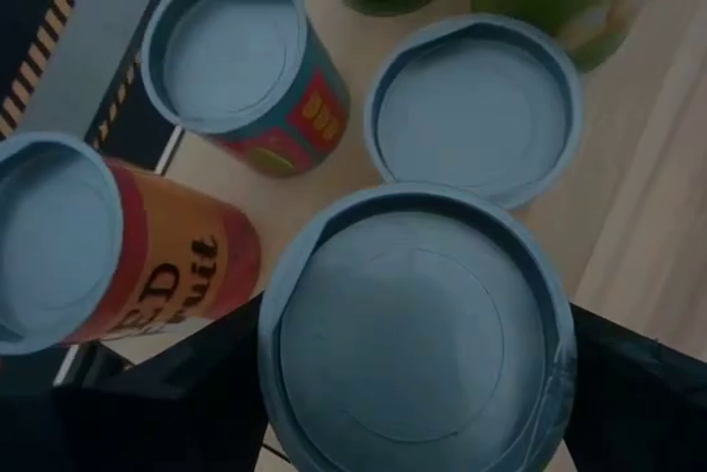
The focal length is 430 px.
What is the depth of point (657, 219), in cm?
20.3
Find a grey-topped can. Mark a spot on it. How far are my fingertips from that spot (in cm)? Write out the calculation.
Where the fingertips would meet: at (416, 314), depth ≈ 11.0 cm
Grey-topped can: at (474, 110), depth ≈ 12.9 cm
Ahead = object depth − fingertip depth = 12.9 − 11.0 = 1.9 cm
Right of the fingertips ≈ 2.0 cm
Down from the fingertips ≈ -5.8 cm
Total distance = √(ahead² + right² + down²) = √(1.9² + 2.0² + (-5.8)²) = 6.4 cm
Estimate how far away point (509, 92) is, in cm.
12.8
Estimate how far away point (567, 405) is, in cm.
8.0
